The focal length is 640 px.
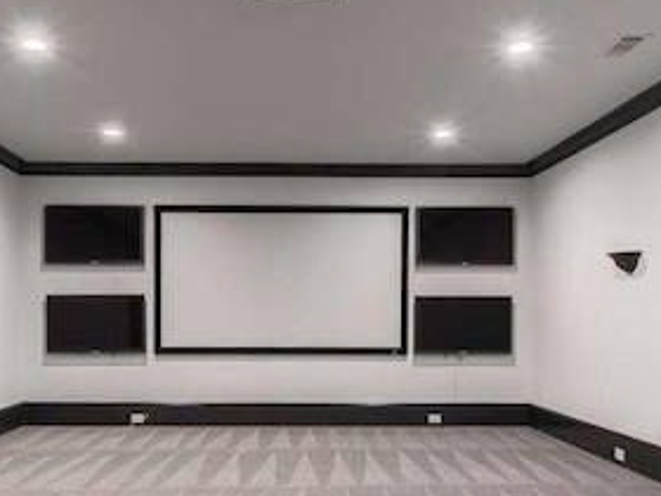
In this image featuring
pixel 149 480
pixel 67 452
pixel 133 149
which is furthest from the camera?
pixel 133 149

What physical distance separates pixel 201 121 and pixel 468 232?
11.3 ft

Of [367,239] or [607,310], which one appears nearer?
[607,310]

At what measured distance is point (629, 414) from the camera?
5.45m

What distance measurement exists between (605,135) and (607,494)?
10.7ft

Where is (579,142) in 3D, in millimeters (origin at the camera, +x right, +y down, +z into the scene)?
(2398, -974, 6533)

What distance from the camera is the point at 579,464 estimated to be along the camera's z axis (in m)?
5.50

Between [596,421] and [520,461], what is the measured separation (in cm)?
96

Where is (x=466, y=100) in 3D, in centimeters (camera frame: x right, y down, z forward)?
(109, -117, 549)

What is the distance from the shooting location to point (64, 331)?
715 cm

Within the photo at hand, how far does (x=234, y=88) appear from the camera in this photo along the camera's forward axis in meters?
5.10

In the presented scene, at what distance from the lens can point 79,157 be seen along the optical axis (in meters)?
7.19

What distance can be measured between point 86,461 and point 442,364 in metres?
4.14

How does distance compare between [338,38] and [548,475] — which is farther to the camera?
[548,475]

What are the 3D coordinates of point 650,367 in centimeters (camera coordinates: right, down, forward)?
(255, 98, 519)

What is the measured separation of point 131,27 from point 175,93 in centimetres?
117

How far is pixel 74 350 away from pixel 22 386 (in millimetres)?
735

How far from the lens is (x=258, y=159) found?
7.34 m

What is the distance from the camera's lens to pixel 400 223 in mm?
7674

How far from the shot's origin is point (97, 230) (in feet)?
24.0

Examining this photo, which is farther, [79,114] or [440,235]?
[440,235]

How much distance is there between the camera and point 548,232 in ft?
23.9

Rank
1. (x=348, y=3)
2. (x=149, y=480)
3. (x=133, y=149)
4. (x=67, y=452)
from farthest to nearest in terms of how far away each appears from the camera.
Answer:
(x=133, y=149), (x=67, y=452), (x=149, y=480), (x=348, y=3)
